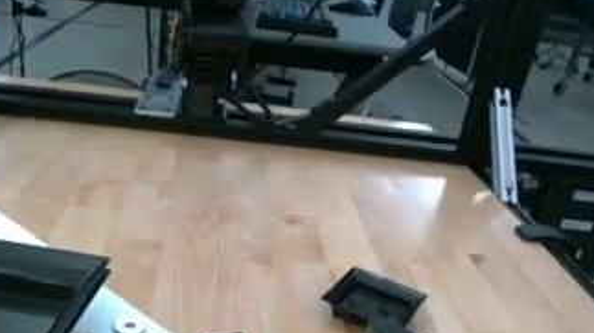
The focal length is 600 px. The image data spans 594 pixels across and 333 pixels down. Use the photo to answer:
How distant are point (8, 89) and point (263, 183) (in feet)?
1.251

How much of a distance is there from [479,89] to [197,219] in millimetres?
438

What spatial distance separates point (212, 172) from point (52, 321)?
1.664 ft

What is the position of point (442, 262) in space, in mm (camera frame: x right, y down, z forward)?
(133, 89, 556)

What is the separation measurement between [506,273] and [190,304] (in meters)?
0.301

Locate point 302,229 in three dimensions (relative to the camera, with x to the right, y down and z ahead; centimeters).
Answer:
(0.4, 6.1, 57.4)

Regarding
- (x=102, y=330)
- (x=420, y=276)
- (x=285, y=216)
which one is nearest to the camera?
(x=102, y=330)

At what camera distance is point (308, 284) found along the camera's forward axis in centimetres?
48.1

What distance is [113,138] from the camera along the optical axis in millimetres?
717

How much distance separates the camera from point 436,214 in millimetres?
661

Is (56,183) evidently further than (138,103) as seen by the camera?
No

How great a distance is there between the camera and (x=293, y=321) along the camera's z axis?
430 millimetres

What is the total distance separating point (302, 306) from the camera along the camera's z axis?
17.74 inches

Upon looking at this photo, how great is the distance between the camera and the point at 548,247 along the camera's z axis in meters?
0.626

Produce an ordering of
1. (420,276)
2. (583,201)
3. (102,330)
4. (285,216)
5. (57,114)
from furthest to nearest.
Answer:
(583,201)
(57,114)
(285,216)
(420,276)
(102,330)

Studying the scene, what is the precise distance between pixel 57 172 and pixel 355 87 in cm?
38.9

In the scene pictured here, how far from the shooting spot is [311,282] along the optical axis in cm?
48.5

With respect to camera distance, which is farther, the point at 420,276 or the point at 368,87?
the point at 368,87

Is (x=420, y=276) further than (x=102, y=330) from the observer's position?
Yes

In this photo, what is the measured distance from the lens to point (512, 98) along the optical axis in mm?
808

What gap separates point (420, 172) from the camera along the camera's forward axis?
30.47 inches

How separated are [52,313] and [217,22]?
0.602 meters

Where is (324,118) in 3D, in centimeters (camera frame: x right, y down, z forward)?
(3.4, -6.1, 79.7)
